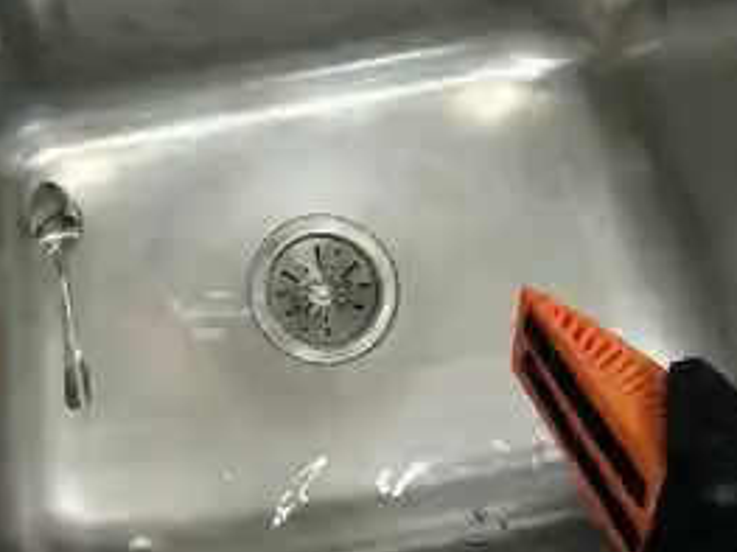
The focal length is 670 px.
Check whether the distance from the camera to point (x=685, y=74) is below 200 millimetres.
no
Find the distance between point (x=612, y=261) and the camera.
513 millimetres
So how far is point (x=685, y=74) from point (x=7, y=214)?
479 millimetres
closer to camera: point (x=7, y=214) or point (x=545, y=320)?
point (x=545, y=320)
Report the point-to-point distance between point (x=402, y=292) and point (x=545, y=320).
319 millimetres
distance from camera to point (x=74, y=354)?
458 millimetres
